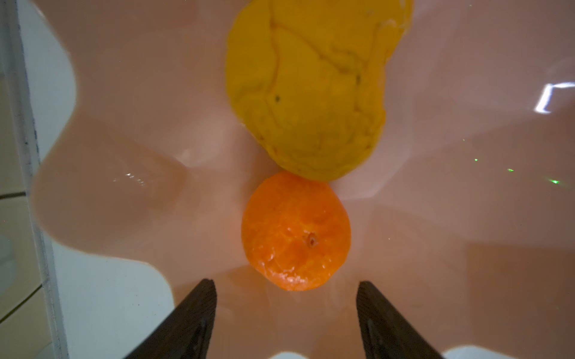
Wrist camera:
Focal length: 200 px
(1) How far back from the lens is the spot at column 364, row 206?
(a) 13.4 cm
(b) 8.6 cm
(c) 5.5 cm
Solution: (a) 13.4 cm
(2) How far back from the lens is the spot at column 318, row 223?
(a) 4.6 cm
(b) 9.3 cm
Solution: (b) 9.3 cm
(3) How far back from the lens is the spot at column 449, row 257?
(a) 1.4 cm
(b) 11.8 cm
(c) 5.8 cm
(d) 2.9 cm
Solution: (b) 11.8 cm
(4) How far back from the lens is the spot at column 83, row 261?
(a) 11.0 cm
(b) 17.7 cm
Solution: (b) 17.7 cm
